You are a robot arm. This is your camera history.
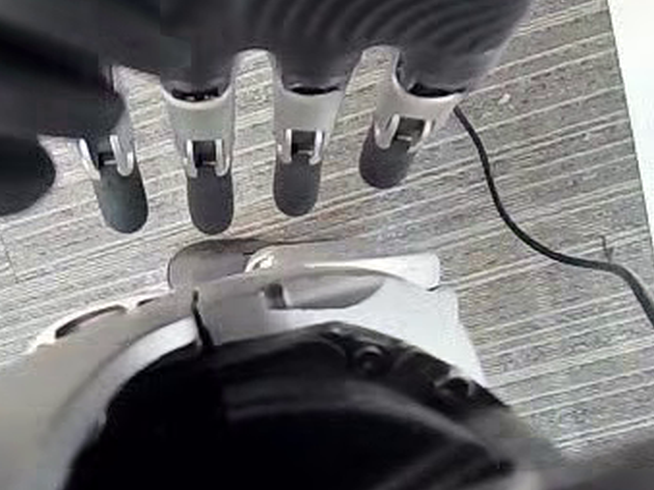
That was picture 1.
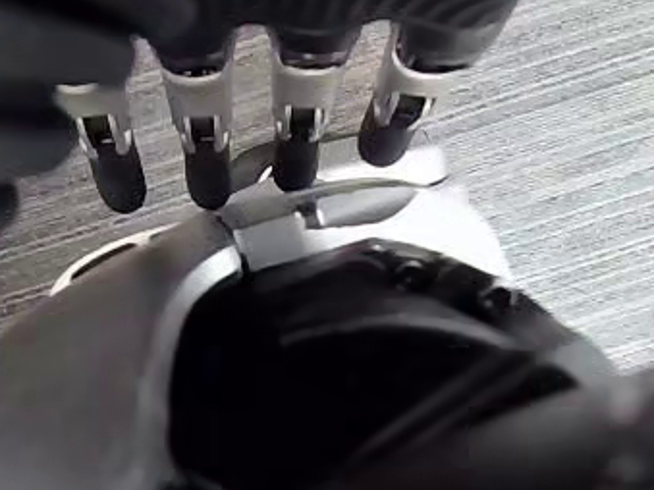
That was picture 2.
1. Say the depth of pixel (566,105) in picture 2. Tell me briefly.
Roughly 71.4 centimetres.
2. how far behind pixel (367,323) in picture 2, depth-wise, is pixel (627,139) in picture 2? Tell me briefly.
My estimate is 60.2 centimetres.
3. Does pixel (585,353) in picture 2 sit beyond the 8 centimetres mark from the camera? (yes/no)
yes
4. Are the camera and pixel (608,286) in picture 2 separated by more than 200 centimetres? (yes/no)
no
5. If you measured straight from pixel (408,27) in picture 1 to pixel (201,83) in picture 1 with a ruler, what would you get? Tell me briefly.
That's roughly 3.6 centimetres.
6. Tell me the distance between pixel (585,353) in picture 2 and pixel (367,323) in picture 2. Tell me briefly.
Estimated: 4.2 centimetres.
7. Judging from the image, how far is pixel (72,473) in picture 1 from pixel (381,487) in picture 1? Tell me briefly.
approx 4.8 centimetres
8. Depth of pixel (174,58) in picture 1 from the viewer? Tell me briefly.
7.2 centimetres from the camera.
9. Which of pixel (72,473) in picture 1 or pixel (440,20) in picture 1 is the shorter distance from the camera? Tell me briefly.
It's pixel (72,473) in picture 1.
